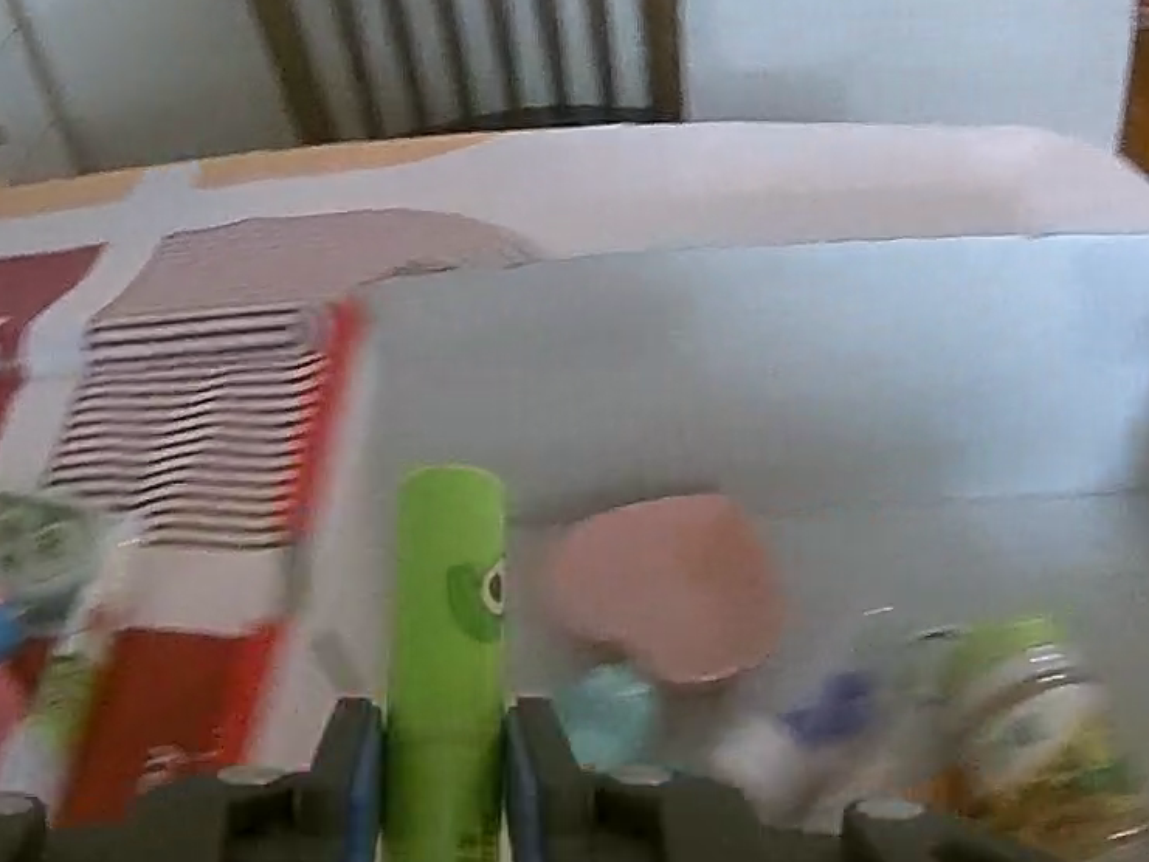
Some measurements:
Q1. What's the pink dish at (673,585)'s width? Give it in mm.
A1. 67 mm

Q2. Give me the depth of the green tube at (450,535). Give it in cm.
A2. 14.1 cm

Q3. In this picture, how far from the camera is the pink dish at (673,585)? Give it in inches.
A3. 13.7 in

